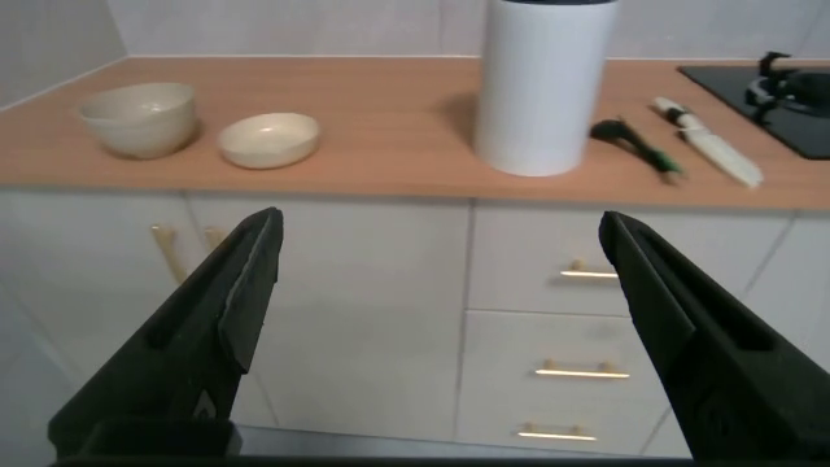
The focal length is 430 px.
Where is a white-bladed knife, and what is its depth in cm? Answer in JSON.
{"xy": [707, 138], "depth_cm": 58.7}
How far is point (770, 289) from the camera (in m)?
0.597
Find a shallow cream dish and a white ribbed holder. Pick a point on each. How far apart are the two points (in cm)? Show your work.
Shallow cream dish: at (270, 138), depth: about 59.6 cm
White ribbed holder: at (542, 79), depth: about 45.1 cm
Gap across the image: about 33.8 cm
Depth gap = 59.6 - 45.1 = 14.5 cm
Total distance = sqrt(gap across the image^2 + depth gap^2) = sqrt(33.8^2 + 14.5^2) = 36.8 cm
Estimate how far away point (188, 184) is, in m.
0.523
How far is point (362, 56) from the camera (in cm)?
95.4
